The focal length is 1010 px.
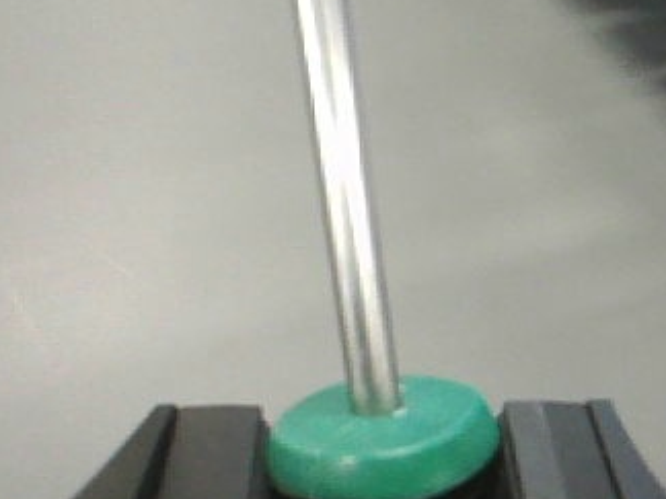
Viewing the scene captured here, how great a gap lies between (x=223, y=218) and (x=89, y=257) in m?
0.18

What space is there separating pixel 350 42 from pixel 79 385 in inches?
45.54

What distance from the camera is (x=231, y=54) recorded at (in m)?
1.78

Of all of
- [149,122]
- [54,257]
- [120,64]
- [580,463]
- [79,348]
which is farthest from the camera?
[120,64]

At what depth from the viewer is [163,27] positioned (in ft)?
6.38

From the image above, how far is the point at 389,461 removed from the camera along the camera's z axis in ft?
0.33

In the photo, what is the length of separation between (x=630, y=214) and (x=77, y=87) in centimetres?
96.2

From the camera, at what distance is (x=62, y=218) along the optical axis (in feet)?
4.72

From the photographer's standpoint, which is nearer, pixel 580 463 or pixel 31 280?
pixel 580 463

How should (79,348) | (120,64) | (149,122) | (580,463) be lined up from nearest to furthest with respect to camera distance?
(580,463) → (79,348) → (149,122) → (120,64)

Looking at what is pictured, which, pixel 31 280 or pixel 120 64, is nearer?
pixel 31 280

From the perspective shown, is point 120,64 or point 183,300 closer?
point 183,300

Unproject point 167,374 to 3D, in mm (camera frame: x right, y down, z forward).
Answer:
(-177, 134, 1104)

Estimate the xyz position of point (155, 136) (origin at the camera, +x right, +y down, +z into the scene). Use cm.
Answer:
(-28.0, -17.9, 161.2)

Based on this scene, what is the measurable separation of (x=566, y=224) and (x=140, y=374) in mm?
773

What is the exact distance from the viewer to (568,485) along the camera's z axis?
9.6cm

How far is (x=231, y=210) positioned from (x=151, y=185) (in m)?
0.14

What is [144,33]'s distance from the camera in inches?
76.04

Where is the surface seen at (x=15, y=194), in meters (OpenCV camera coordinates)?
(-0.449, -0.080, 1.464)

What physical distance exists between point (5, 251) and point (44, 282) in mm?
87

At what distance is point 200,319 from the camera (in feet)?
4.22

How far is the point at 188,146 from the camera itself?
1581 millimetres

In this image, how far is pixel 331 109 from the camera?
0.10m
